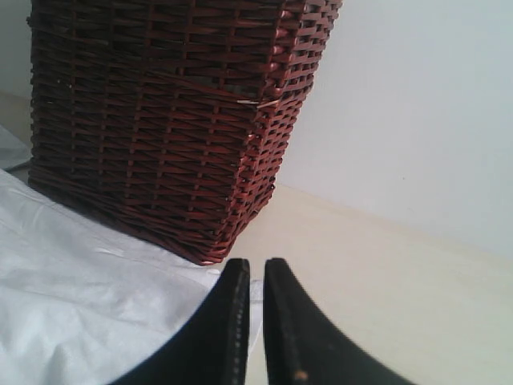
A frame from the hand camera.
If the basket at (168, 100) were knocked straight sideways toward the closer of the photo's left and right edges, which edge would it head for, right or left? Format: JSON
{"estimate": "left"}

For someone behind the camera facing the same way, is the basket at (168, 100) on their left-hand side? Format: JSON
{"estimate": "yes"}

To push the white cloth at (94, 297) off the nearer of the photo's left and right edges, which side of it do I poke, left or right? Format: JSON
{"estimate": "right"}

